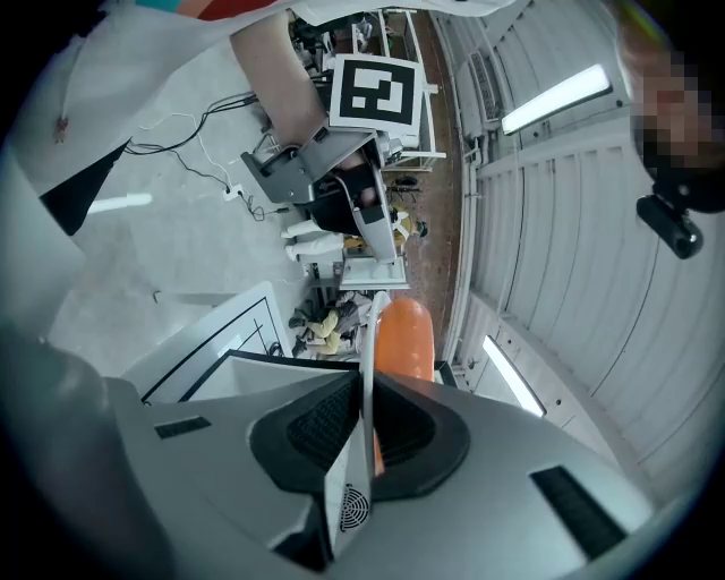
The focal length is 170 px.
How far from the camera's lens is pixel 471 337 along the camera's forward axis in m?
2.897

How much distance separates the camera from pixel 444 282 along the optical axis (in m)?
2.916

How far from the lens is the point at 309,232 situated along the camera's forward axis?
6.532 feet

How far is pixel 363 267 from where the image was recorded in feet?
6.946

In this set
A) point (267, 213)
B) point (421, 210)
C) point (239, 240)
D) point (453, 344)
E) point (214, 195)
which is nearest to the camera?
point (214, 195)

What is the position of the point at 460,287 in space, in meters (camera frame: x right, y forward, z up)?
(1.678, 2.674, -0.029)

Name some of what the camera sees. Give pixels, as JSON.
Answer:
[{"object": "orange food", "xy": [406, 340]}]

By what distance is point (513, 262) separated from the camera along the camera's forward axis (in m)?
1.798

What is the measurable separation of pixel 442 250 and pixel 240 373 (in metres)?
3.022

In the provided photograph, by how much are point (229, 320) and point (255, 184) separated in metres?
1.714

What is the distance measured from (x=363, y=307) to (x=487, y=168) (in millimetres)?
2701

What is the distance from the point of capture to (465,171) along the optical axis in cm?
203.5

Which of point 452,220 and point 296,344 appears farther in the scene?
point 452,220

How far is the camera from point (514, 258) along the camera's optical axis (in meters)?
1.769

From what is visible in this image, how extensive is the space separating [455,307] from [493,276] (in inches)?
33.78

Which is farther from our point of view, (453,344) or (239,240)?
(453,344)

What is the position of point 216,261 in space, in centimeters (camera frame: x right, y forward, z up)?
(-110.2, 105.1, 18.5)

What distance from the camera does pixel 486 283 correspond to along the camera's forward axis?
2472 mm
